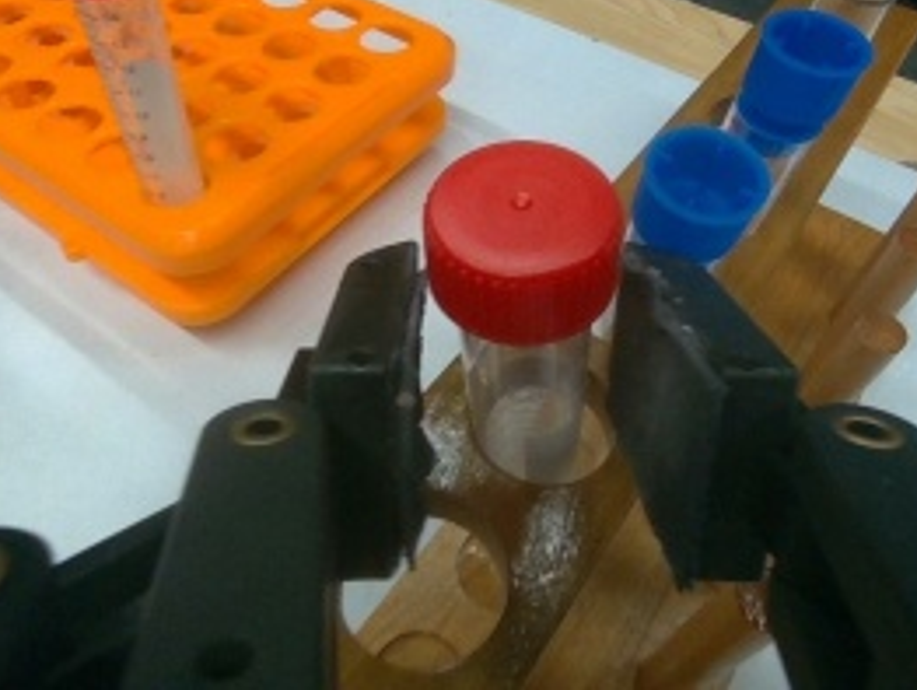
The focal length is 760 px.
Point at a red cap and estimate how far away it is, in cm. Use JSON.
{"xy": [523, 215], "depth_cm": 6.6}
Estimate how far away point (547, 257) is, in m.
0.063
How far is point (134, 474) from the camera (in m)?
0.198
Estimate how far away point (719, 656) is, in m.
0.121
